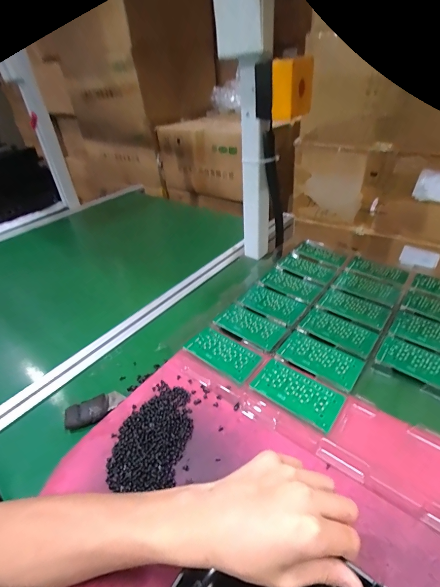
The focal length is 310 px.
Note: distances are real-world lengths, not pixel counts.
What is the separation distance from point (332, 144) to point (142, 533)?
1027 mm

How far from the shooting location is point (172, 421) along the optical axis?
0.379m

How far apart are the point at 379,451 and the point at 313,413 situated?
76 millimetres

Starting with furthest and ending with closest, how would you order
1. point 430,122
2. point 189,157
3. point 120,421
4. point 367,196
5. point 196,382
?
point 189,157 > point 367,196 > point 430,122 > point 196,382 > point 120,421

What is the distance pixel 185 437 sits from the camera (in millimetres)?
363

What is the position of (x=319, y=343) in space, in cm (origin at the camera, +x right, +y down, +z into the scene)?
(14.6, 7.4, 45.8)

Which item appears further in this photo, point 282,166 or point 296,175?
point 282,166

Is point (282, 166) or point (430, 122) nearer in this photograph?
point (430, 122)

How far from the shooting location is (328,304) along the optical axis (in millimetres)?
530

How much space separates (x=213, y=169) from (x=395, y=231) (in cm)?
70.3

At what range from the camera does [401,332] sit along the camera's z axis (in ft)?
1.545

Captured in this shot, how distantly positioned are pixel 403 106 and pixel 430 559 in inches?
37.15

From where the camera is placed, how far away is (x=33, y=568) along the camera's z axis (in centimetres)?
23.7

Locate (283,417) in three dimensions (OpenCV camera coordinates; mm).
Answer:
(75, 146, 366)

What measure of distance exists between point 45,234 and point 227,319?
682mm

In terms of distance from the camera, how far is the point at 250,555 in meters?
0.215

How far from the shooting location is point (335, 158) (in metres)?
0.956

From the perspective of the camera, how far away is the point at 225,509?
23.4 cm

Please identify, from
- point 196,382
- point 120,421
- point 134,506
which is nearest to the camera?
point 134,506

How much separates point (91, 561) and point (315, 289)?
1.569 feet

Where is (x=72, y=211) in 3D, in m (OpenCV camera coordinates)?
(-0.484, -0.269, 1.020)

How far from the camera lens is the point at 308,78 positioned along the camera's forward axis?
0.468 metres
